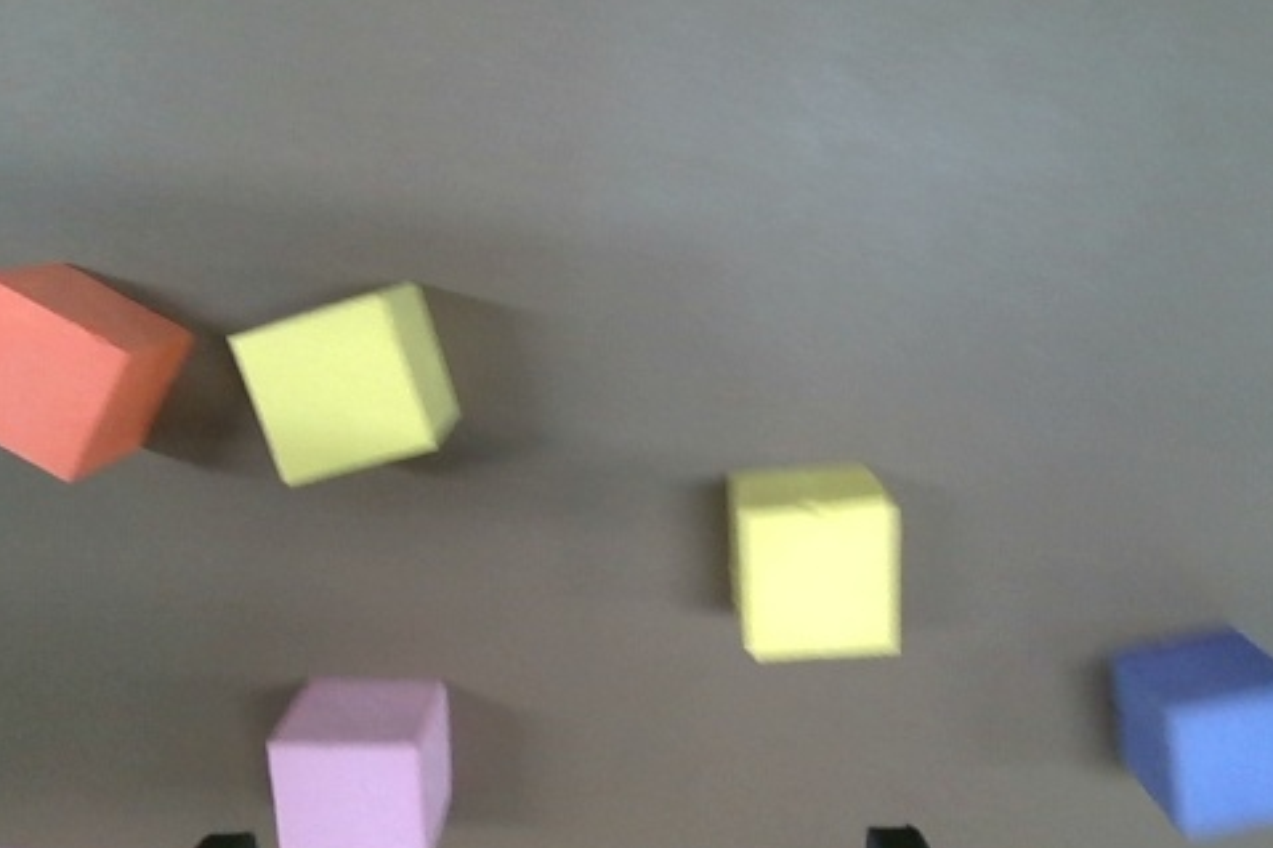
Operator: Knock the orange block at (57, 368) into the small matte yellow foam cube at (346, 381): which way does the small matte yellow foam cube at (346, 381) go on camera, right or left?
[A] left
[B] right
Robot: [B]
Operator: Making a two-panel strip of the small matte yellow foam cube at (346, 381) and the orange block at (57, 368) arranged as they are in the photo, which panel goes on the right, the small matte yellow foam cube at (346, 381) or the orange block at (57, 368)?
[A] the orange block
[B] the small matte yellow foam cube
Robot: [B]
Operator: If the goal is to get the pink cube at (357, 753) farther from the photo's vertical midline, should I tap its right or left side?
[A] left
[B] right
Robot: [B]
